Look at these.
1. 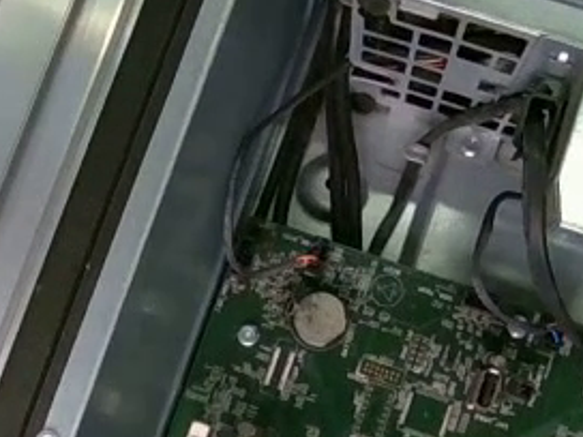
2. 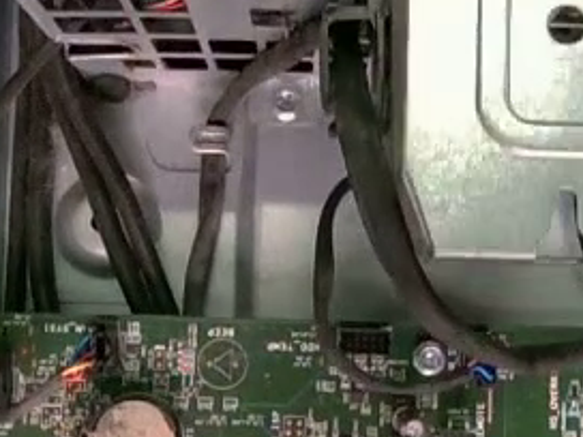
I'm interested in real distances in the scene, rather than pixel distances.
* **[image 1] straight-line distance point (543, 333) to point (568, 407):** 29 mm
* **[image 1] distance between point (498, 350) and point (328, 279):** 68 mm
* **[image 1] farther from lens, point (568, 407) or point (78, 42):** point (78, 42)
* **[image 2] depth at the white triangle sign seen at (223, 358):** 206 mm
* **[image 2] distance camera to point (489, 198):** 128 mm
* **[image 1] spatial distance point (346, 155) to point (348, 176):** 8 mm
